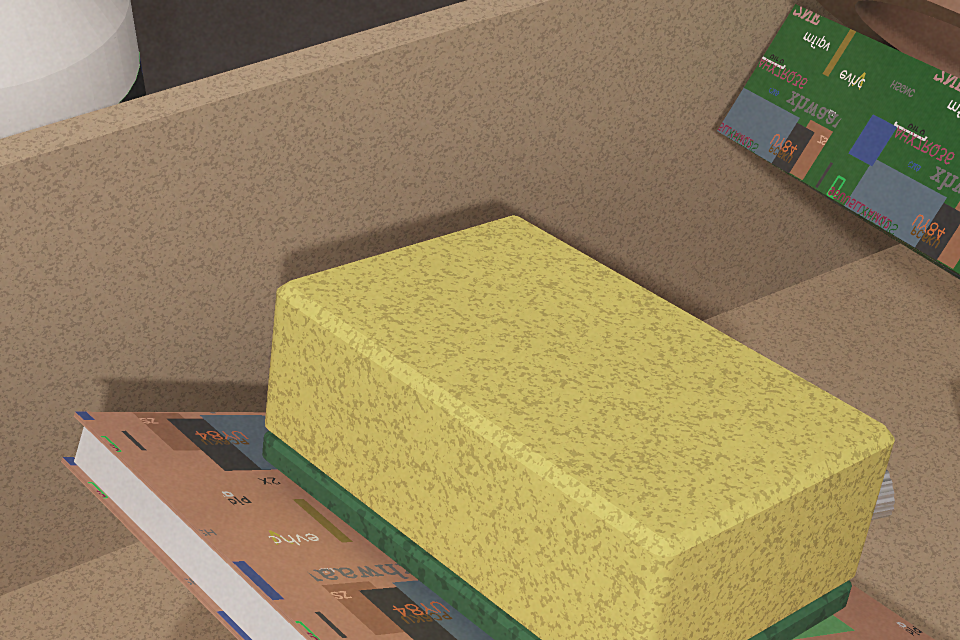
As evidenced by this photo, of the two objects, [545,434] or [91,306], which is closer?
[545,434]

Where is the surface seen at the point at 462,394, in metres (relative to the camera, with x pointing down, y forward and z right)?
(0.013, 0.296, -0.003)

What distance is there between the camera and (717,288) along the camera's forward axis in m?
0.48

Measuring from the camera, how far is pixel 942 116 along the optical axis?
1.226 ft

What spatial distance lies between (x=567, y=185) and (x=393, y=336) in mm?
124

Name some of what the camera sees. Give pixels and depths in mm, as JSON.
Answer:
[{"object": "sponge", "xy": [567, 445], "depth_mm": 287}]

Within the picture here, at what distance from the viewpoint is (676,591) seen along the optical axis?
0.27m

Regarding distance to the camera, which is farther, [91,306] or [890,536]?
[890,536]

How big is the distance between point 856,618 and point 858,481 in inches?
2.97

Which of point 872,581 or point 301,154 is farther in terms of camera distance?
point 872,581

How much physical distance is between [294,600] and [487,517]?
0.04 metres

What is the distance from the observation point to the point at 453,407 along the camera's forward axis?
294mm

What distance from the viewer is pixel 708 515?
0.900ft

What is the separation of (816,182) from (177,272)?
5.67 inches

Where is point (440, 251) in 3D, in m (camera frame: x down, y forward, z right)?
(-0.013, 0.342, -0.008)

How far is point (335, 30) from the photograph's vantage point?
60.0cm

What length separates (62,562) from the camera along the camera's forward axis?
1.363 ft

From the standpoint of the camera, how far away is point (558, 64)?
399 mm
